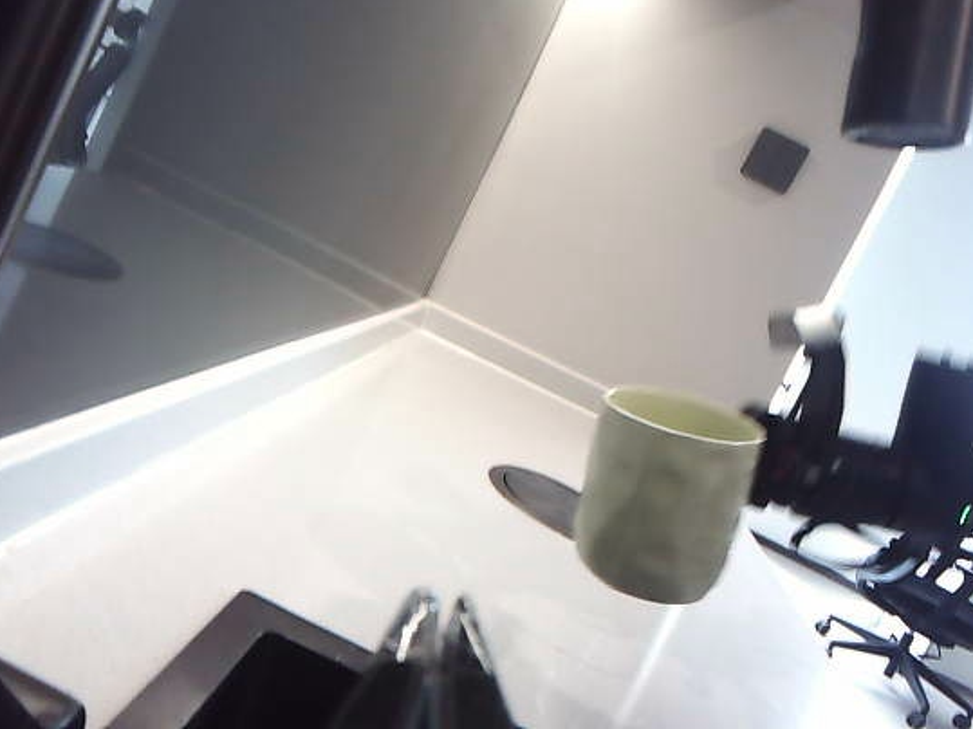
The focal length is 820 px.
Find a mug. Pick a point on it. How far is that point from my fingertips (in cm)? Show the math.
Where the fingertips would meet: pixel (442, 626), depth: about 9.5 cm
Mug: pixel (661, 493), depth: about 40.7 cm
Ahead = object depth - fingertip depth = 40.7 - 9.5 = 31.2 cm
Right of the fingertips: about 7.8 cm
Down from the fingertips: about 5.9 cm
Total distance = sqrt(ahead^2 + right^2 + down^2) = sqrt(31.2^2 + 7.8^2 + 5.9^2) = 32.7 cm
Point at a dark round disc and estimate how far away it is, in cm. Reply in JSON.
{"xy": [535, 493], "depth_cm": 84.8}
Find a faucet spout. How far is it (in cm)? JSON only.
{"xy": [914, 24], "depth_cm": 15.5}
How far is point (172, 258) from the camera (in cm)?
50.7
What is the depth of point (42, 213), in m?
0.373
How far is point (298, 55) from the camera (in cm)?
55.8
